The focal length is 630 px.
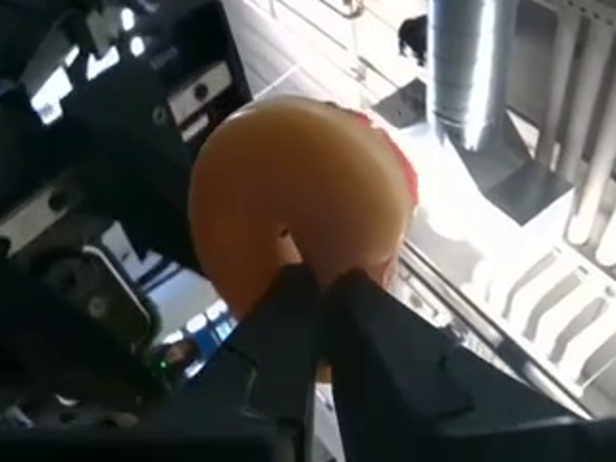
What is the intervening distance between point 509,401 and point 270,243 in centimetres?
5.4

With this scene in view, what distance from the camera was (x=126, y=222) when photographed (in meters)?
0.181

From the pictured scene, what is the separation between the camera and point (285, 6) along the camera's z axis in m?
4.476

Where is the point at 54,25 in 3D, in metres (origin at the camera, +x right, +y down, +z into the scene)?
(-0.098, -0.079, 0.231)

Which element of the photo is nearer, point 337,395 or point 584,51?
point 337,395

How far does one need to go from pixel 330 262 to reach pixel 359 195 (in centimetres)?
1.3

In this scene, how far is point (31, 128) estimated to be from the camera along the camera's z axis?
0.171 meters

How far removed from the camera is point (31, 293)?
127mm

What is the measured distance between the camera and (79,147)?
0.576ft

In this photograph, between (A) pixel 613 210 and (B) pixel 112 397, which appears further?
(A) pixel 613 210

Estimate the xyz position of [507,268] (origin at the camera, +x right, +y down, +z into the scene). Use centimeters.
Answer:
(102.5, 19.0, 332.5)

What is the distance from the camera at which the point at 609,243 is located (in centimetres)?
311.5

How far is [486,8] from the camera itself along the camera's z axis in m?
2.330

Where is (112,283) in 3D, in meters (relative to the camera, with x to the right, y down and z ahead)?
(-0.066, 0.018, 0.208)

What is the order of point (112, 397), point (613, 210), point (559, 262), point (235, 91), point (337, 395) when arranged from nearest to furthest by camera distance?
point (337, 395) → point (112, 397) → point (235, 91) → point (613, 210) → point (559, 262)

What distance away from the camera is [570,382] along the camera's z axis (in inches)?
138.90

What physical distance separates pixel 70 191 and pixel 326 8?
13.881ft

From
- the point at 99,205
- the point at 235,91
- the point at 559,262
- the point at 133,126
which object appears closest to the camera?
the point at 133,126

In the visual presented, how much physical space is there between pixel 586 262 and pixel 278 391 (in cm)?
350.8

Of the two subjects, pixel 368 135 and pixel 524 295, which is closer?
pixel 368 135

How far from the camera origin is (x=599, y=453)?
0.124 ft

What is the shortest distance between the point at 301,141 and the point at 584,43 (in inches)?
109.59

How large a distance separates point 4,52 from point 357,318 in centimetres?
19.5
